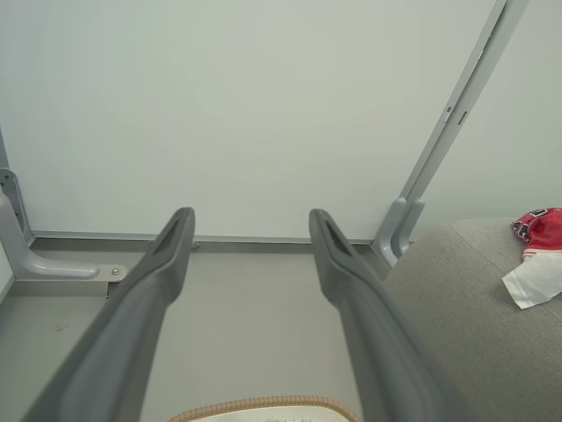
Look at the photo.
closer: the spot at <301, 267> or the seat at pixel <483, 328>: seat at pixel <483, 328>
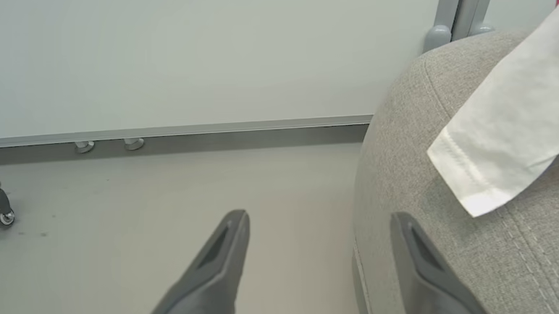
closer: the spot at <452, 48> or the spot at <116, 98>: spot at <452, 48>
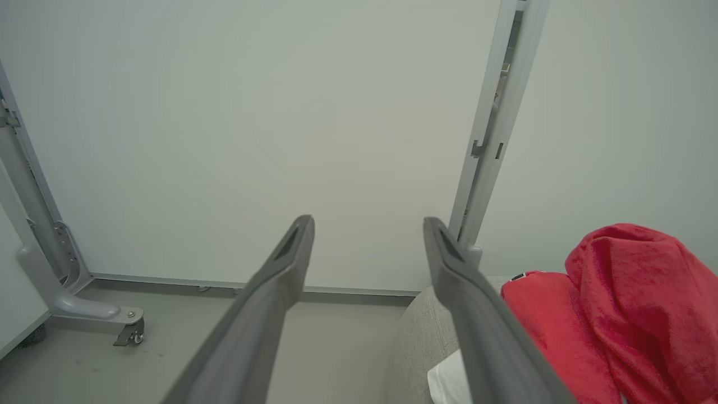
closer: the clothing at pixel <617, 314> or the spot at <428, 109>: clothing at pixel <617, 314>
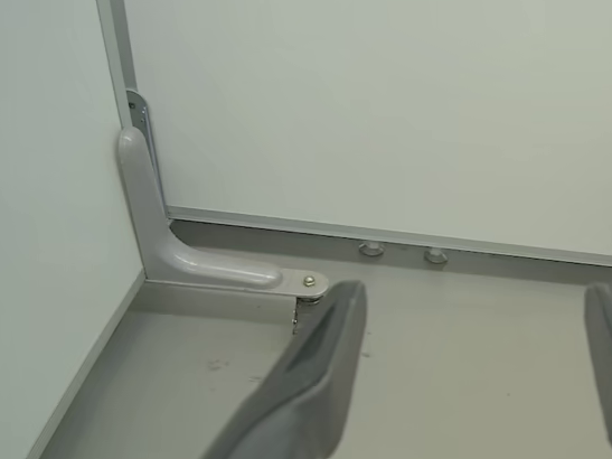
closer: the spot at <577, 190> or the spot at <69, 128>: spot at <69, 128>
